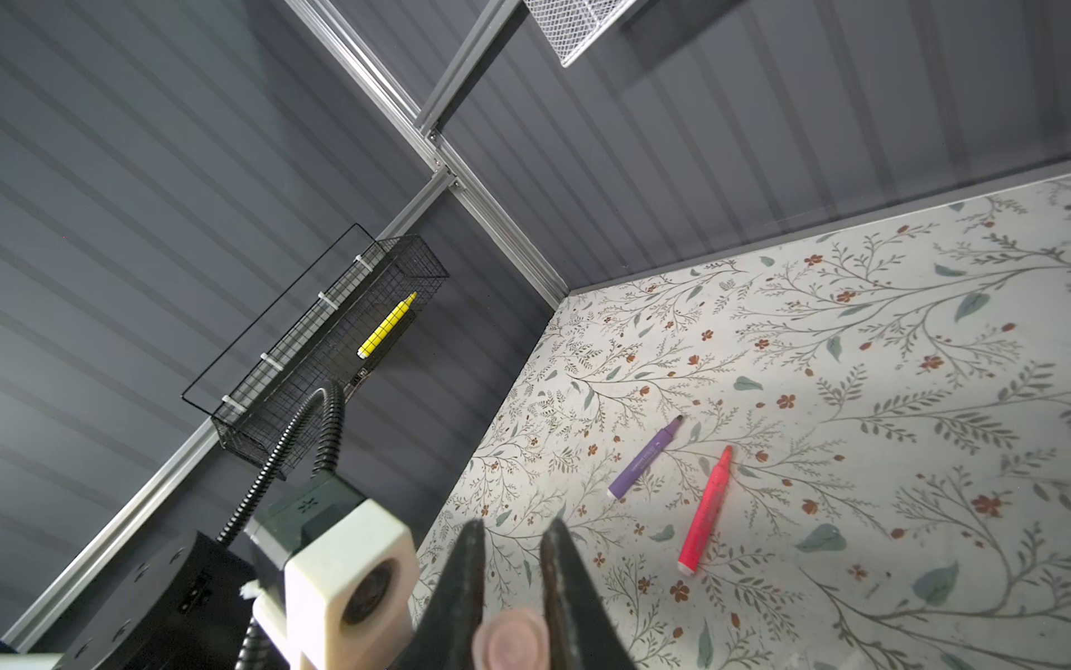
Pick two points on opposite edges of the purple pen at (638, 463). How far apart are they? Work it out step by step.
Physical span: about 12.2 cm
Opposite edges: (611, 496), (681, 414)
Span in pixels = sqrt((681 - 611)^2 + (496 - 414)^2) = 108 px
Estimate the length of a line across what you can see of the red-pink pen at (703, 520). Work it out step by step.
Physical span: about 12.0 cm
Opposite edges: (684, 573), (731, 449)
Span in pixels = sqrt((731 - 684)^2 + (573 - 449)^2) = 133 px
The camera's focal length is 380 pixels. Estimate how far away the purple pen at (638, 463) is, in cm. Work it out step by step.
Depth = focal length * physical span / span in pixels = 380 * 12.2 / 108 = 42.9 cm
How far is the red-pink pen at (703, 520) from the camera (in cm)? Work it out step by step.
Depth = focal length * physical span / span in pixels = 380 * 12.0 / 133 = 34.3 cm
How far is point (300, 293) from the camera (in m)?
0.641
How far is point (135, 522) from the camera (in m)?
0.497
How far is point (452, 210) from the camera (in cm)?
81.7
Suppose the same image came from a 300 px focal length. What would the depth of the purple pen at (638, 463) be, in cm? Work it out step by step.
Depth = focal length * physical span / span in pixels = 300 * 12.2 / 108 = 33.9 cm
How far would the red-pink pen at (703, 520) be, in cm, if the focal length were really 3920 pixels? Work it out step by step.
Depth = focal length * physical span / span in pixels = 3920 * 12.0 / 133 = 353.7 cm
